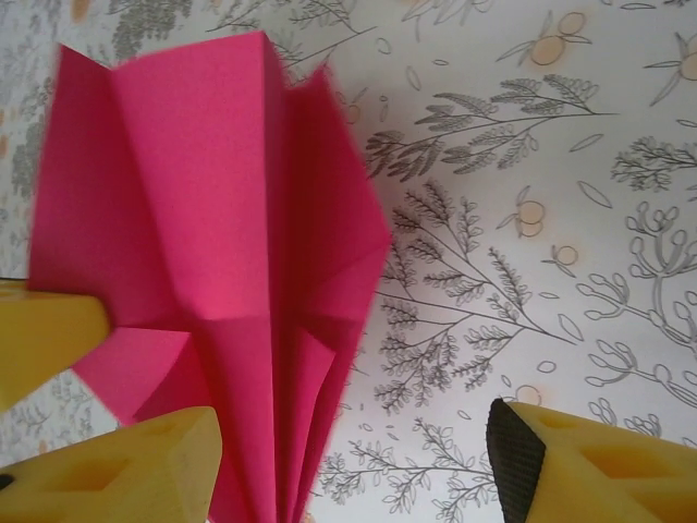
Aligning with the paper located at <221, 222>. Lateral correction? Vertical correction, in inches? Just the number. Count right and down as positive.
(-1.7, -0.9)
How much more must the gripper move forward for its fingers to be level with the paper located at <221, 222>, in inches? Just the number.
2.5
